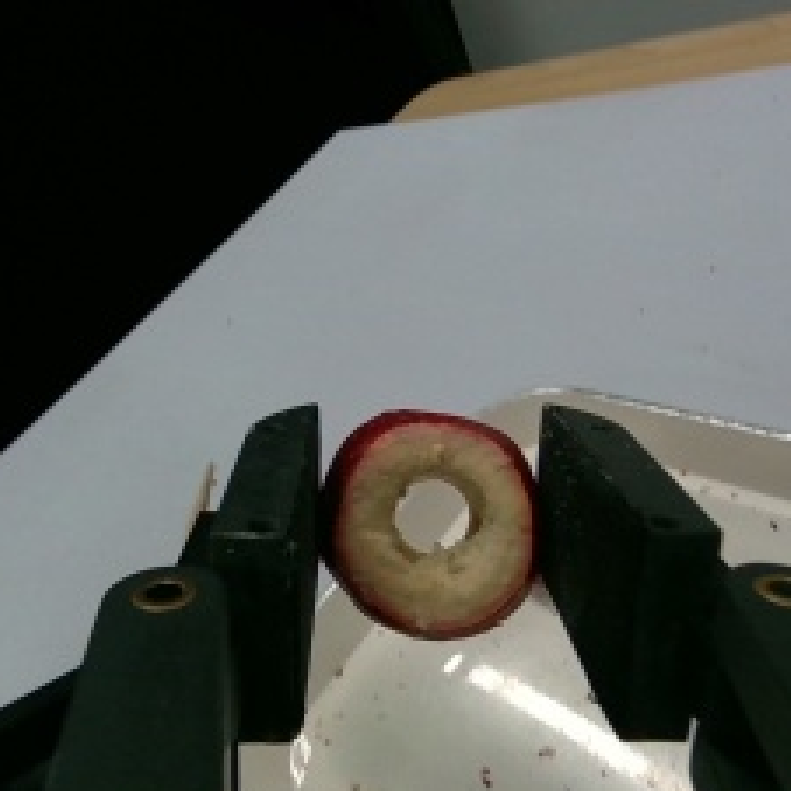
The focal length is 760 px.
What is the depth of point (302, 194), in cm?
53.7
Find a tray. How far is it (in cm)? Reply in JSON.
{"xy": [456, 743], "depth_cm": 19.0}
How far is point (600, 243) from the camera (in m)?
0.314
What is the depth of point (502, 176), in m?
0.399
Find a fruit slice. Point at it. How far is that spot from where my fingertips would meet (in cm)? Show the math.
Where the fingertips would meet: pixel (426, 463), depth ≈ 11.2 cm
Fruit slice: pixel (442, 589), depth ≈ 7.9 cm
Ahead = object depth − fingertip depth = 7.9 − 11.2 = -3.3 cm
Right of the fingertips ≈ -0.1 cm
Down from the fingertips ≈ 1.1 cm
Straight-line distance = √(ahead² + right² + down²) = √((-3.3)² + (-0.1)² + 1.1²) = 3.5 cm
